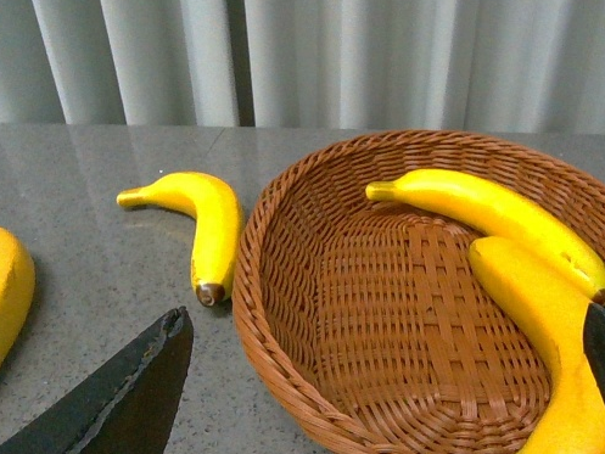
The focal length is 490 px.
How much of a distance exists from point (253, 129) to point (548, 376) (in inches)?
18.57

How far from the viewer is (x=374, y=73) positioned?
24.51 inches

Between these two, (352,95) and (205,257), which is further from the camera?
(352,95)

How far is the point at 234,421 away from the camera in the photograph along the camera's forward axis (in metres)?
0.267

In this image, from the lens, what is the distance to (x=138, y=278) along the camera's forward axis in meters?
0.375

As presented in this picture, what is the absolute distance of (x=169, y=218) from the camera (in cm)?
44.8

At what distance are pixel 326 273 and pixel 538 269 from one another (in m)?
0.141

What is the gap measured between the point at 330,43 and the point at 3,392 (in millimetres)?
505

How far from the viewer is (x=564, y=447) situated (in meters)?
0.190

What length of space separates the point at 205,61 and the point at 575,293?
0.519 m

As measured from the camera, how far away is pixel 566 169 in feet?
1.189

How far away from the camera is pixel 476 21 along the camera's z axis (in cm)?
58.6

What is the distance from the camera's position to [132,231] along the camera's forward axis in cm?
43.1

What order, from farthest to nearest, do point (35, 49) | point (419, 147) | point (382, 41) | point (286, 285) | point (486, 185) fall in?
1. point (35, 49)
2. point (382, 41)
3. point (419, 147)
4. point (486, 185)
5. point (286, 285)

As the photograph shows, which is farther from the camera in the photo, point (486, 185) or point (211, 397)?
point (486, 185)

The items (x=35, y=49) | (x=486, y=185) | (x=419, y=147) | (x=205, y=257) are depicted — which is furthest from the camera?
(x=35, y=49)

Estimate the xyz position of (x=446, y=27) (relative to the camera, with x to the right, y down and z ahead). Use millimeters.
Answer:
(175, -243, 570)

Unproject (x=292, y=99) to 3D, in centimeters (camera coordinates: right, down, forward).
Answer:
(-1.3, -17.4, 65.5)

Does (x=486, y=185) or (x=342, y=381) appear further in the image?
(x=486, y=185)

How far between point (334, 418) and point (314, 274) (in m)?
0.170

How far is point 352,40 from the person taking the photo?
0.587 m

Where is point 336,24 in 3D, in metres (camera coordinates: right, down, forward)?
(0.043, -0.253, 0.594)

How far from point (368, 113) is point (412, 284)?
365 mm
